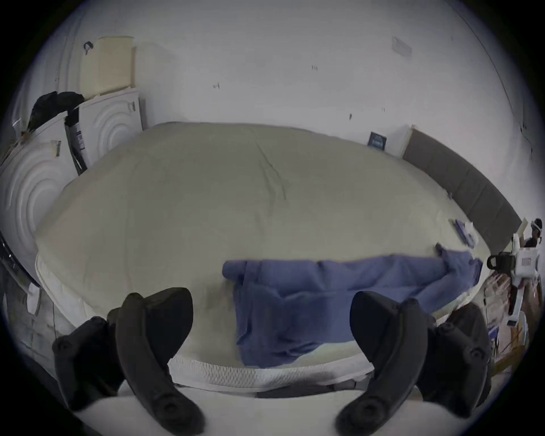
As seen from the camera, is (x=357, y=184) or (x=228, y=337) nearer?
(x=228, y=337)

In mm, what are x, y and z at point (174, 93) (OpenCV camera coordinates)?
(-724, -921, 795)

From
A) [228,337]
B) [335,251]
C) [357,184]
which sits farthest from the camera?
[357,184]

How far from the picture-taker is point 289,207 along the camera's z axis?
1.079 feet

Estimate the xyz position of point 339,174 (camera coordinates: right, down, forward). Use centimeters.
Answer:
(22.1, -14.8, 49.3)

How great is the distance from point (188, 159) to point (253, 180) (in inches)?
9.69

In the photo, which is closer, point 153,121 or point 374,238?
point 374,238

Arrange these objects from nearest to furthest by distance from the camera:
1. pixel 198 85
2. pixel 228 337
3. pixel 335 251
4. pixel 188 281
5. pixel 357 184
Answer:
pixel 228 337 < pixel 188 281 < pixel 335 251 < pixel 357 184 < pixel 198 85

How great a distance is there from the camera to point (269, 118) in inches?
38.89

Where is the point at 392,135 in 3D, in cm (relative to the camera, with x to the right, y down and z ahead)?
(101.6, -71.2, 100.2)

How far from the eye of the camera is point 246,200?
1.084 ft

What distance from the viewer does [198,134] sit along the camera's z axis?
0.667 metres

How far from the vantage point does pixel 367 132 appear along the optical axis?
1.022 m

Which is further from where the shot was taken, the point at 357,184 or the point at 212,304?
the point at 357,184

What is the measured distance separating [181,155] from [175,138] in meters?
0.257

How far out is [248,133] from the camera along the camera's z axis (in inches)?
28.74

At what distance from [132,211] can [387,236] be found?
57.3 cm

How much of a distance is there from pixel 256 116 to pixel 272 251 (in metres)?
1.063

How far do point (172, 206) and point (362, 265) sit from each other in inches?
14.99

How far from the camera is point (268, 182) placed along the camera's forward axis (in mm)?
390

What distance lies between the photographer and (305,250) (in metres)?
0.259

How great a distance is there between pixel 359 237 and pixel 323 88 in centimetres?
108.7

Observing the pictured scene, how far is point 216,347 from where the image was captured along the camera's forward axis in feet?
0.462
